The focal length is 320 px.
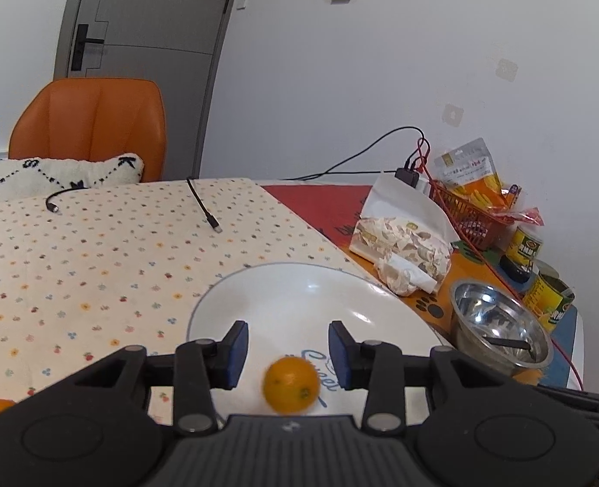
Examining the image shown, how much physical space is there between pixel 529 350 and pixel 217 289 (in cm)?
35.8

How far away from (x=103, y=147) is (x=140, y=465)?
0.918 meters

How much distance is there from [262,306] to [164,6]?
168.3cm

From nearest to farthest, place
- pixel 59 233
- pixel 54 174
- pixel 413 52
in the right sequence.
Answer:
pixel 59 233 → pixel 54 174 → pixel 413 52

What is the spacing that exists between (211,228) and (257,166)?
104.5 centimetres

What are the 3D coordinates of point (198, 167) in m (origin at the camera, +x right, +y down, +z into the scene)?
(-0.607, -0.458, 1.843)

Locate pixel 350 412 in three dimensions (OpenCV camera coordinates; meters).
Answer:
(0.038, 0.124, 0.213)

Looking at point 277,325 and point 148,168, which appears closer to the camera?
point 277,325

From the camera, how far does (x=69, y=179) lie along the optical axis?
2.088 ft

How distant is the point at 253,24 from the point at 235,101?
1.360 feet

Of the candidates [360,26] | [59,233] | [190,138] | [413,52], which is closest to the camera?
[59,233]

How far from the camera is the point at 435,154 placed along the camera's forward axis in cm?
80.1

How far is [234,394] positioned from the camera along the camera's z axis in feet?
0.653

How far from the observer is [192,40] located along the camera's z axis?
4.597 ft

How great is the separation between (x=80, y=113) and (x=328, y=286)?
2.753 feet

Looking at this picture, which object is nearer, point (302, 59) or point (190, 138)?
point (302, 59)

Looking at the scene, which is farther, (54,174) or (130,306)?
(54,174)

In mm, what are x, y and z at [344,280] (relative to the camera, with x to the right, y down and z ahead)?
(44, 36, 312)

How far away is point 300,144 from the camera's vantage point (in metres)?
1.189

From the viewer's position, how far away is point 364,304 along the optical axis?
30.3 centimetres

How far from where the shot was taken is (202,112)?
168.2cm

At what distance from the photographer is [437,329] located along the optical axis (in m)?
0.333

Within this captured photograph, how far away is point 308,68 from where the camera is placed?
1.095 meters
